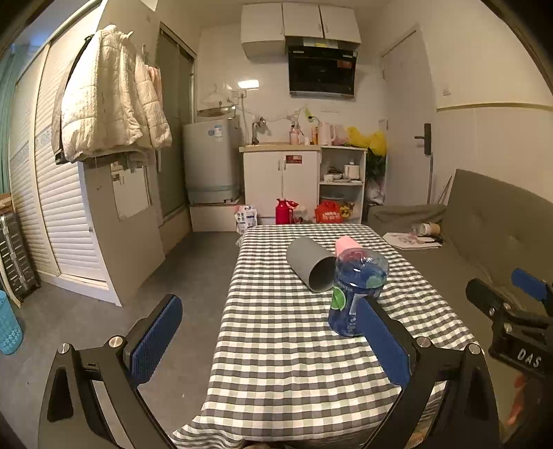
The difference in camera distance, the washing machine seen at (x=210, y=161) minus the grey cup seen at (x=311, y=264), is 58.6 inches.
As far as I can tell, the blue bottle seen at (x=355, y=292) is 9.1 inches from the camera.
When the checked table seen at (x=287, y=346) and the spot at pixel (x=323, y=188) are compared by distance to the camera, the closer is the checked table seen at (x=287, y=346).
Along the camera's viewing axis, the spot at pixel (x=263, y=126) is 85.5 inches out.
The spot at pixel (x=405, y=243) lies at roughly 38.4 inches from the camera.
Along the camera's viewing axis, the spot at pixel (x=324, y=398) is 6.6 inches out.
The spot at pixel (x=261, y=258) appears at a camera distance of 18.5 inches.
The spot at pixel (x=265, y=162) is at a depth of 75.9 inches.
